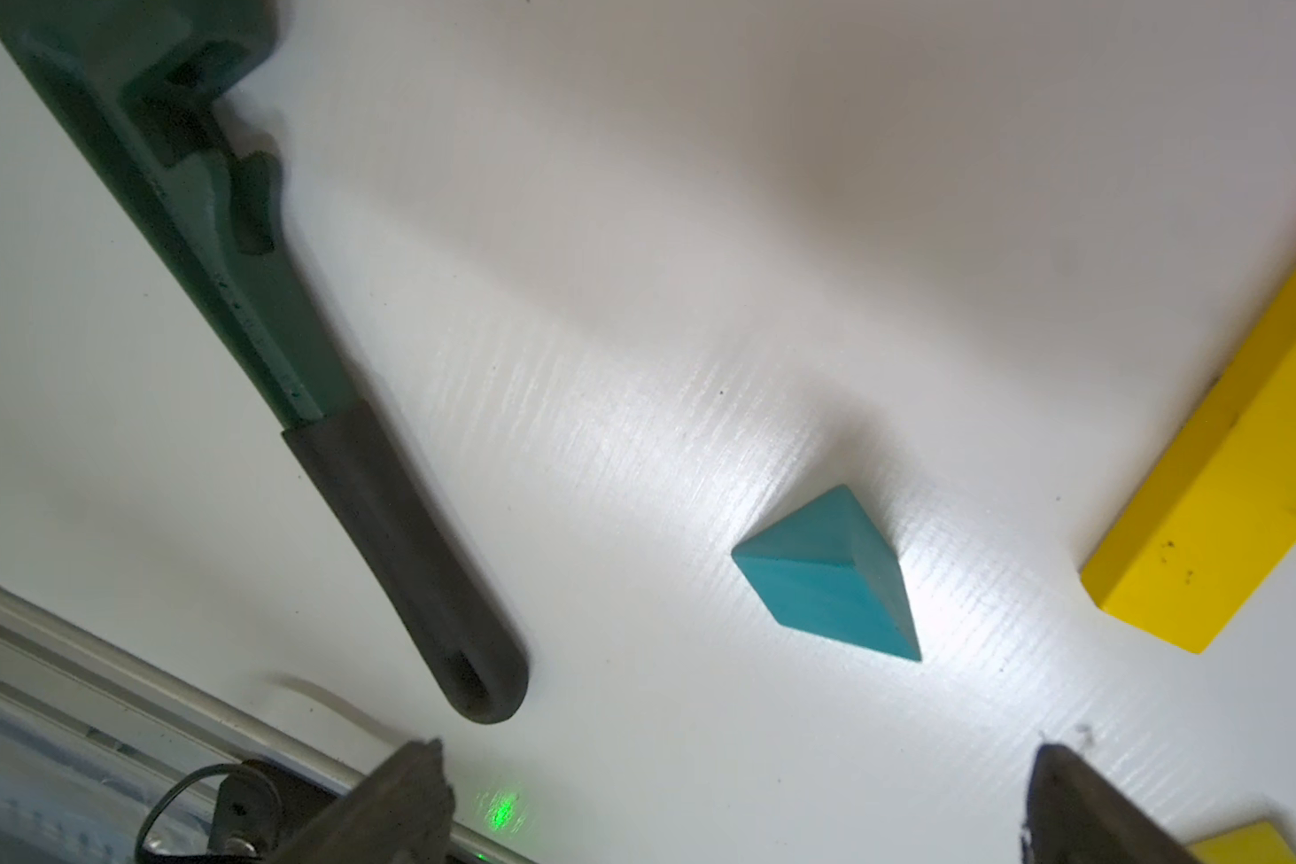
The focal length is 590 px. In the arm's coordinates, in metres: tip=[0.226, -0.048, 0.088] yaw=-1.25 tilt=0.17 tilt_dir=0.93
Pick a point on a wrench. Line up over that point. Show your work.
Wrench: pixel (255, 276)
Where the gripper would land: (761, 550)
Offset right in the picture ≈ -0.131 m
Offset up in the picture ≈ 0.067 m
Picture right, in the arm's axes = (cos(yaw), sin(yaw)) = (cos(-1.25), sin(-1.25)) = (0.315, -0.949)
Picture up, in the arm's axes = (-sin(yaw), cos(yaw)) = (0.949, 0.315)
Move = offset right × picture right + offset up × picture up = -0.131 × (0.315, -0.949) + 0.067 × (0.949, 0.315) = (0.022, 0.145) m
Target = tip + move = (0.226, -0.048) + (0.022, 0.145) = (0.248, 0.097) m
Length of the move = √(0.022² + 0.145²) = 0.147 m
Already lined up (within 0.02 m)? 0.147 ≥ 0.02, so no
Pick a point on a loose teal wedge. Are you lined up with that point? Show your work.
Loose teal wedge: pixel (826, 577)
Where the gripper would land: (761, 550)
Offset right in the picture ≈ 0.016 m
Offset up in the picture ≈ 0.004 m
Picture right, in the arm's axes = (cos(yaw), sin(yaw)) = (cos(-1.25), sin(-1.25)) = (0.315, -0.949)
Picture up, in the arm's axes = (-sin(yaw), cos(yaw)) = (0.949, 0.315)
Move = offset right × picture right + offset up × picture up = 0.016 × (0.315, -0.949) + 0.004 × (0.949, 0.315) = (0.009, -0.014) m
Target = tip + move = (0.226, -0.048) + (0.009, -0.014) = (0.235, -0.062) m
Length of the move = √(0.009² + (-0.014)²) = 0.017 m
Lined up (within 0.02 m)? 0.017 < 0.02, so yes
